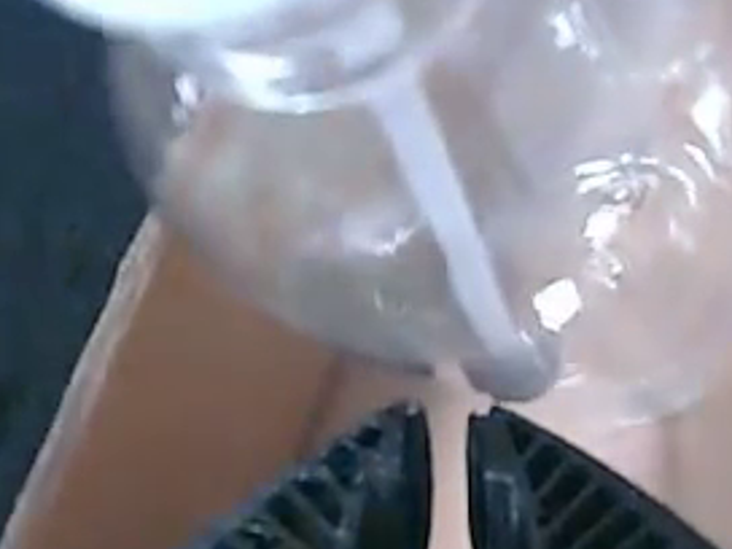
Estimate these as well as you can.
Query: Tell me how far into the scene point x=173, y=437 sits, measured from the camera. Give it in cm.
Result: 13.8 cm.
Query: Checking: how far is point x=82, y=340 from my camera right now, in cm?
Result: 18.6 cm.
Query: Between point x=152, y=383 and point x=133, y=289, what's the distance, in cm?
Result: 1.1 cm.
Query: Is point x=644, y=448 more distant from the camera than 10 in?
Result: No.
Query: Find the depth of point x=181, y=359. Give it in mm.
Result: 136 mm.
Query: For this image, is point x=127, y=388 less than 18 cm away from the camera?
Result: Yes.
